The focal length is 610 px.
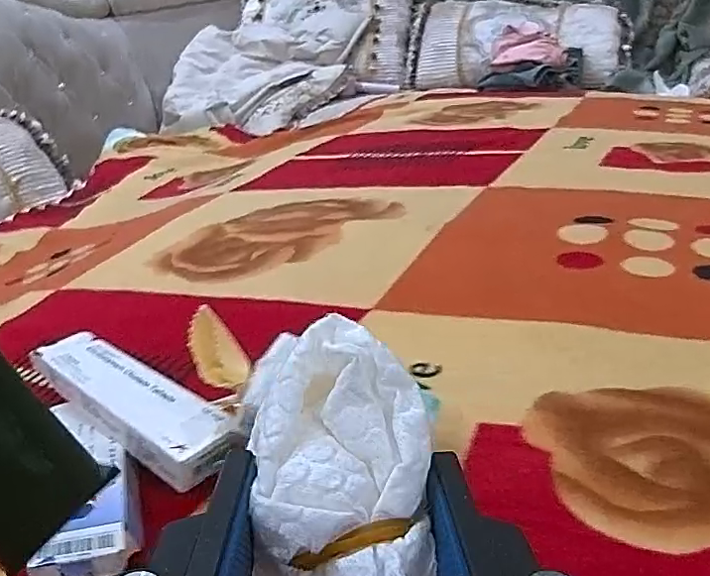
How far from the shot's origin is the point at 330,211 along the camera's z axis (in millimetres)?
586

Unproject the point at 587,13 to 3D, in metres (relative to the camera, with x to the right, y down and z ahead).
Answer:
(0.660, -0.778, 1.520)

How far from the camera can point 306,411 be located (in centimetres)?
11.1

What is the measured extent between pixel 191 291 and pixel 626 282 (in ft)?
1.05

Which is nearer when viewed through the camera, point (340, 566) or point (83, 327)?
point (340, 566)

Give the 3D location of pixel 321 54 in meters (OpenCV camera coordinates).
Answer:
(-0.100, -0.743, 1.843)

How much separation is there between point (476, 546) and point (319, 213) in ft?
1.68

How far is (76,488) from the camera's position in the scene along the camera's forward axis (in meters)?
0.16

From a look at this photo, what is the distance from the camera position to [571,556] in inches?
7.96

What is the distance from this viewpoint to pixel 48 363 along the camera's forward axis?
28.8 centimetres

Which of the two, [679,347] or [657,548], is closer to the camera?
[657,548]

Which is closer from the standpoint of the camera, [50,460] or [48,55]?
[50,460]

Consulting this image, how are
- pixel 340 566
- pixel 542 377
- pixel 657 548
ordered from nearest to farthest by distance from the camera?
pixel 340 566 → pixel 657 548 → pixel 542 377

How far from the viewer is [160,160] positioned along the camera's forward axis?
1023 millimetres

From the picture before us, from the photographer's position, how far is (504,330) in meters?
0.35

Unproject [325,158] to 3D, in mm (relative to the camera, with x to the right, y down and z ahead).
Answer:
(-38, -172, 799)

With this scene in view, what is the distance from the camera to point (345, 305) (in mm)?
412

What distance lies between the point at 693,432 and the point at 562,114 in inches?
28.74

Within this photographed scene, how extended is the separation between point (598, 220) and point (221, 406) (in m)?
0.34

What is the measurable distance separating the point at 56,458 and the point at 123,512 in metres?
0.09

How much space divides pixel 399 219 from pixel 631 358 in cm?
27.2

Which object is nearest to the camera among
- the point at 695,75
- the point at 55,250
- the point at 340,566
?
the point at 340,566

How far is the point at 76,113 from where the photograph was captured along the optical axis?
4.678 ft
